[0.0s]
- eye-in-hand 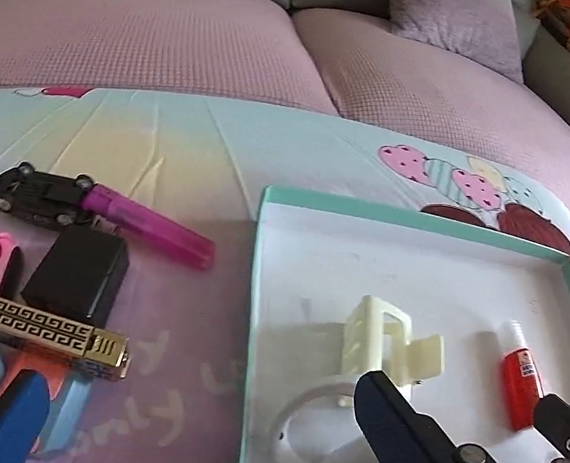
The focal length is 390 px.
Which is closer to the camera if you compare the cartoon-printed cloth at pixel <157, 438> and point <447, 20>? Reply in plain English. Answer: Of the cartoon-printed cloth at pixel <157, 438> and point <447, 20>, the lower depth value goes to the cartoon-printed cloth at pixel <157, 438>.
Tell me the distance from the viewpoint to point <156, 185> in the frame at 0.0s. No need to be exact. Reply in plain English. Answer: Relative to the camera, point <156, 185> in the frame at 0.0s sits at a depth of 25 cm.
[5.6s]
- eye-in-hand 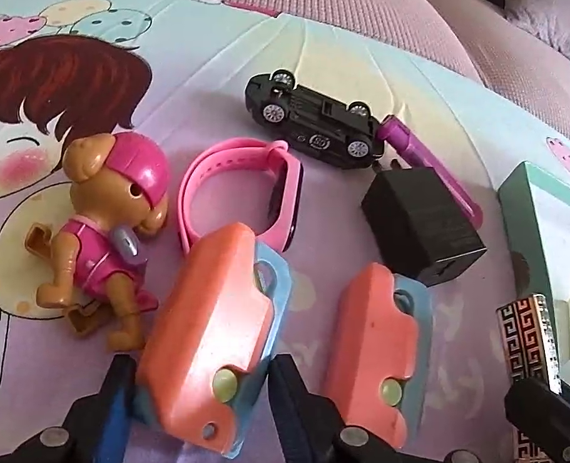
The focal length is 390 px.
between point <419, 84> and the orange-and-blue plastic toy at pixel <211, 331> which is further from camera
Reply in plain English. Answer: When point <419, 84> and the orange-and-blue plastic toy at pixel <211, 331> are compared by camera distance, the farther is point <419, 84>.
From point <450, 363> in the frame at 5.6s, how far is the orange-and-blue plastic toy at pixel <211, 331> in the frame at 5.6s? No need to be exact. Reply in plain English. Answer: The direct distance between point <450, 363> in the frame at 5.6s and the orange-and-blue plastic toy at pixel <211, 331> in the frame at 5.6s works out to 12 cm.
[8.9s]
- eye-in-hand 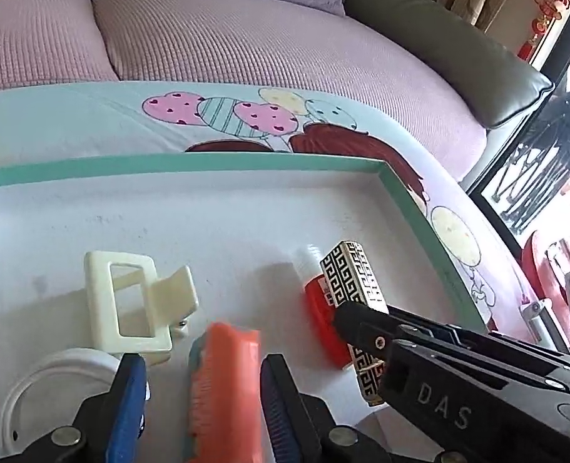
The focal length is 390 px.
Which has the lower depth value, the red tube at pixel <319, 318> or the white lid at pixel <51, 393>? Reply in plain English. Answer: Between the red tube at pixel <319, 318> and the white lid at pixel <51, 393>, the one more in the foreground is the white lid.
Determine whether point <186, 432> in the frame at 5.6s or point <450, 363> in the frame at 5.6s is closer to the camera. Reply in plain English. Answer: Of the two, point <186, 432> in the frame at 5.6s and point <450, 363> in the frame at 5.6s, the one nearest the camera is point <186, 432> in the frame at 5.6s.
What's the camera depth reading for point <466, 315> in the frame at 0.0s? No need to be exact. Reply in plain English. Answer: Along the camera's viewing axis, point <466, 315> in the frame at 0.0s is 24 cm out.
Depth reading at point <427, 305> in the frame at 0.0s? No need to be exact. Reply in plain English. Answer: The distance between the camera and point <427, 305> in the frame at 0.0s comes out to 24 cm.
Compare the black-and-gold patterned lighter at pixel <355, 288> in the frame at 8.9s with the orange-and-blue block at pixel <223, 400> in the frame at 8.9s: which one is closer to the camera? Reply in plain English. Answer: In the comparison between the black-and-gold patterned lighter at pixel <355, 288> in the frame at 8.9s and the orange-and-blue block at pixel <223, 400> in the frame at 8.9s, the closer to the camera is the orange-and-blue block.
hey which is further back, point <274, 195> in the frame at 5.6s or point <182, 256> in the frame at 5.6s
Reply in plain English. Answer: Between point <274, 195> in the frame at 5.6s and point <182, 256> in the frame at 5.6s, the greater distance from the camera belongs to point <274, 195> in the frame at 5.6s.
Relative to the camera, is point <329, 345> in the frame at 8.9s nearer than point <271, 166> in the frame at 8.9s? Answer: Yes.
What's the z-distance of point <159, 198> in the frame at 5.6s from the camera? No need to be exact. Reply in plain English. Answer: The camera is separated from point <159, 198> in the frame at 5.6s by 14 cm.
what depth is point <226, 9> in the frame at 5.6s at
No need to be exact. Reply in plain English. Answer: The z-distance from the camera to point <226, 9> in the frame at 5.6s is 28 cm.
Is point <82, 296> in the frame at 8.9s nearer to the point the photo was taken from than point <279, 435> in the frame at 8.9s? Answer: No.
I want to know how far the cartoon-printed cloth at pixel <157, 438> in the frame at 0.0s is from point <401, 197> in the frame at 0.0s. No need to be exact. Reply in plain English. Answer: The actual distance between the cartoon-printed cloth at pixel <157, 438> in the frame at 0.0s and point <401, 197> in the frame at 0.0s is close to 25 cm.
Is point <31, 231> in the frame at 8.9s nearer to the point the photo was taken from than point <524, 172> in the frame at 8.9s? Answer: Yes.
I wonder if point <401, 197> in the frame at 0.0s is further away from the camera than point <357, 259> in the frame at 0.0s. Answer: Yes.
